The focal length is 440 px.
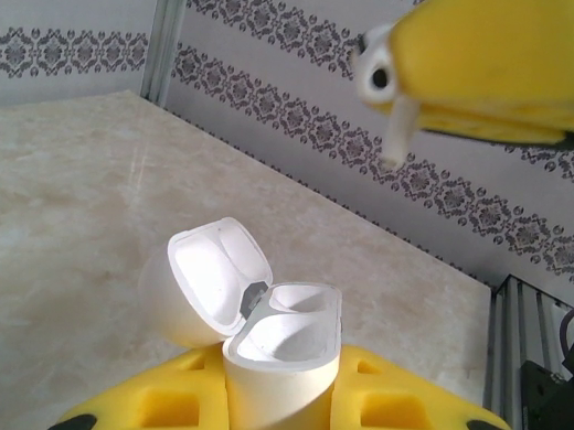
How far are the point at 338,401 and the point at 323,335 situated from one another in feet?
0.058

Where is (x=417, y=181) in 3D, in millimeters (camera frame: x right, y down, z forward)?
(211, -54, 706)

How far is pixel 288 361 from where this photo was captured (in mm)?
82

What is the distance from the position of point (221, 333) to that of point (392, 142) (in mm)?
57

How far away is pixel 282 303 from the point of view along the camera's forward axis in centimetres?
10.5

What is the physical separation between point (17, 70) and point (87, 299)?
1.386ft

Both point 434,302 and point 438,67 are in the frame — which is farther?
point 434,302

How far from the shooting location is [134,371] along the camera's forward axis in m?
0.328

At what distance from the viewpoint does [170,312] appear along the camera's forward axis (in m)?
0.073

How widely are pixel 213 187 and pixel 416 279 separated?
304 millimetres

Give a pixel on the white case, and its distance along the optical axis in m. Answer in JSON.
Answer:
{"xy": [280, 385], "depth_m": 0.069}

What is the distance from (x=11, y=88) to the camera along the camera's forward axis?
0.610 m

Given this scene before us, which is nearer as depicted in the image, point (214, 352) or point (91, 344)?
point (214, 352)

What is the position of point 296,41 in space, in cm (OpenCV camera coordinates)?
(1.6, -28.9, 71.9)

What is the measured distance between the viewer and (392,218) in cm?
74.4

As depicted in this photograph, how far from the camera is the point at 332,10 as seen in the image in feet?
2.224

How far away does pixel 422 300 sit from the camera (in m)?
0.546

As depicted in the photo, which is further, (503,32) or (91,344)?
(91,344)
